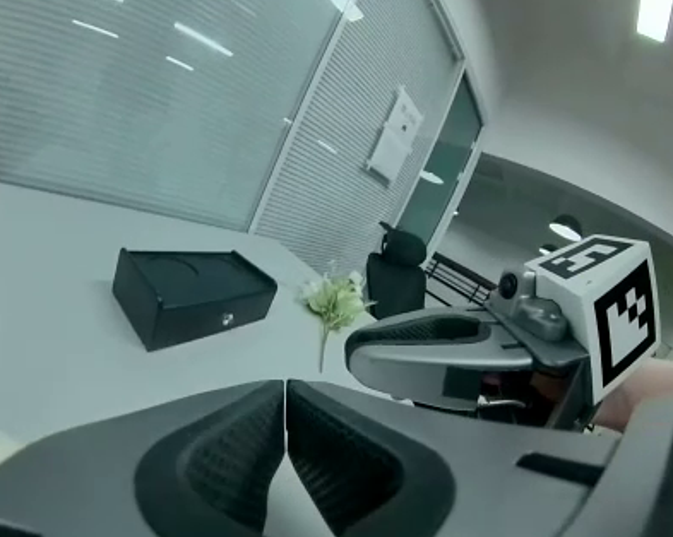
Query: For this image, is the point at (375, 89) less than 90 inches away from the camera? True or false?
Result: True.
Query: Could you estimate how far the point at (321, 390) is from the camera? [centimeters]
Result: 9.6 centimeters.
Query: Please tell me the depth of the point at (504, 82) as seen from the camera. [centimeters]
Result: 249.1 centimeters.
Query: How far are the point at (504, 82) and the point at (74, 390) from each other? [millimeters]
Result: 4007 millimeters.
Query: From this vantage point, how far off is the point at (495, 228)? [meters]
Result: 3.188 meters.
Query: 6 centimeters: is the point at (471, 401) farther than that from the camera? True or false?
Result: True.
